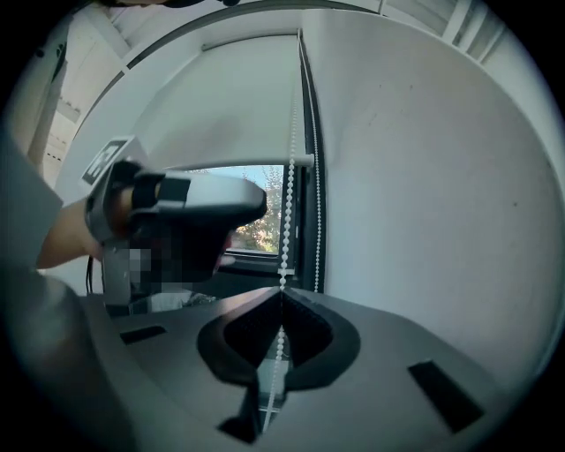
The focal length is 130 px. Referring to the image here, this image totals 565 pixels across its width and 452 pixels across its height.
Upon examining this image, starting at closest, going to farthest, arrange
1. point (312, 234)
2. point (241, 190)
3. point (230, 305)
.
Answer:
point (230, 305) → point (241, 190) → point (312, 234)

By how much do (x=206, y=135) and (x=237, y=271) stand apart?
28.9 cm

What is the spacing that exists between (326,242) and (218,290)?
0.245 m

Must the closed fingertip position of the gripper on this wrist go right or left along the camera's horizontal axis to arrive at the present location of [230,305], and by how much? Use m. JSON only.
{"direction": "left", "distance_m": 0.024}

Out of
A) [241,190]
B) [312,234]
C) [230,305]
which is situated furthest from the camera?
[312,234]

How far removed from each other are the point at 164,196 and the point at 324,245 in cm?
20.6

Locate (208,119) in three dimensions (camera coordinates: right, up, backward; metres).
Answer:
(-0.167, 0.236, -0.233)

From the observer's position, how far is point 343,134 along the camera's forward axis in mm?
136

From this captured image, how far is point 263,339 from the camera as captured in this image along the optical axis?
7.7cm

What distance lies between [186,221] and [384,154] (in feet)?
0.470

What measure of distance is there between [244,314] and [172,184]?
0.096m

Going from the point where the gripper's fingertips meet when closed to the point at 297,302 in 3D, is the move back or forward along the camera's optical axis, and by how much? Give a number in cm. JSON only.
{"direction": "back", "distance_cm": 2.4}

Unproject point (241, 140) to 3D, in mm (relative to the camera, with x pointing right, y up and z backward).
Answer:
(-76, 154, -218)

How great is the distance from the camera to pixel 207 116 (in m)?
0.235

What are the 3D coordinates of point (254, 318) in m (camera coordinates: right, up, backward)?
(-0.017, -0.057, -0.071)

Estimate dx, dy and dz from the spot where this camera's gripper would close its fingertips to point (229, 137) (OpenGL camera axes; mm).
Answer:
(-97, 221, -115)

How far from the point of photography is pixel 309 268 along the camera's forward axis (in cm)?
20.3

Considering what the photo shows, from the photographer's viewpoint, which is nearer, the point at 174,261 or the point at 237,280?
the point at 174,261

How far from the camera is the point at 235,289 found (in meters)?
0.256

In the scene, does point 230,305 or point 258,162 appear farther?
point 258,162

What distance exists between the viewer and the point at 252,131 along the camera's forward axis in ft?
0.724

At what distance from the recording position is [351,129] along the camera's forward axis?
0.369 feet

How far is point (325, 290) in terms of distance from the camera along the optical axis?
0.193m

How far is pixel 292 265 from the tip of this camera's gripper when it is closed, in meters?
0.139

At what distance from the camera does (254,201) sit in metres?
0.101

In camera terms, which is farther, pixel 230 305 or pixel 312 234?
pixel 312 234

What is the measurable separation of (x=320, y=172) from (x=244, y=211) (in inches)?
7.25
